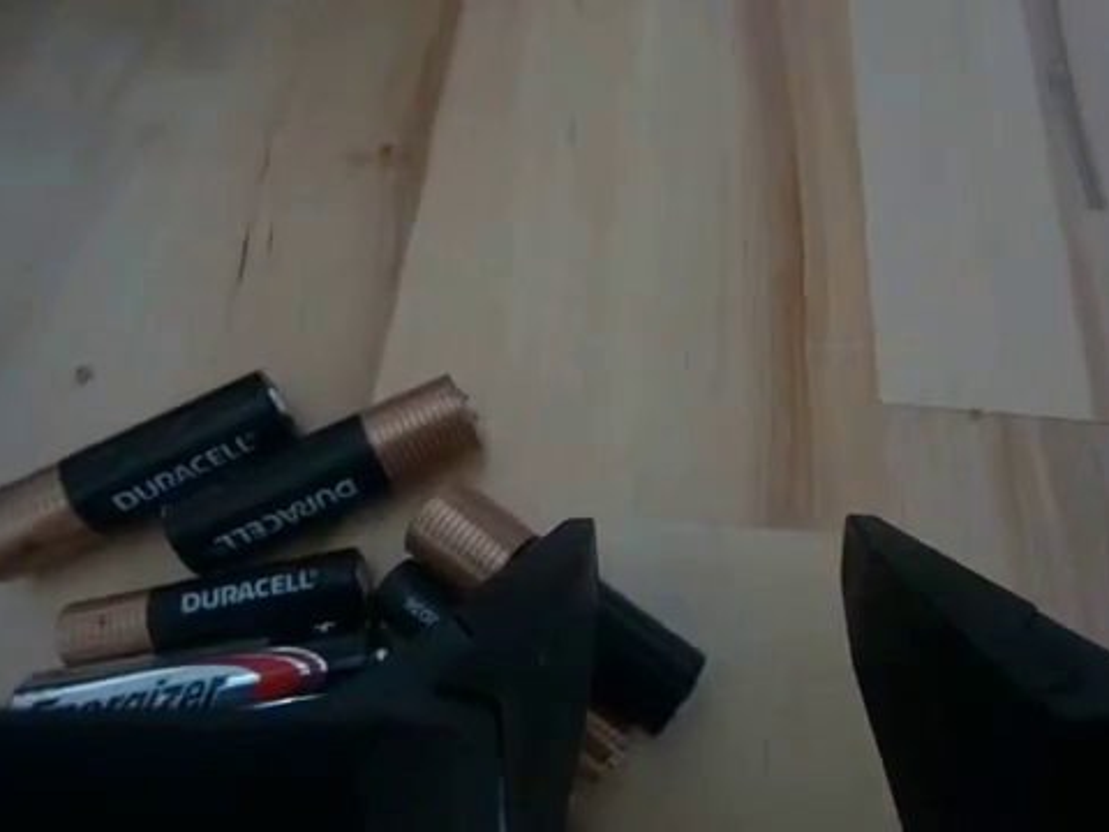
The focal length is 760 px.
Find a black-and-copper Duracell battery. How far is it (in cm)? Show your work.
Pixel: (35, 521)
Opposite edges: (104, 439), (138, 515)
Size in pixels = √((138 - 104)² + (515 - 439)²) = 83 px
Physical size ≈ 1.3 cm
Distance = focal length · physical size / size in pixels = 760 · 1.3 / 83 = 11.9 cm
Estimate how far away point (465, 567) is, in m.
0.115
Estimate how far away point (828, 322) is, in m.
0.147
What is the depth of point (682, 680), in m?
0.110
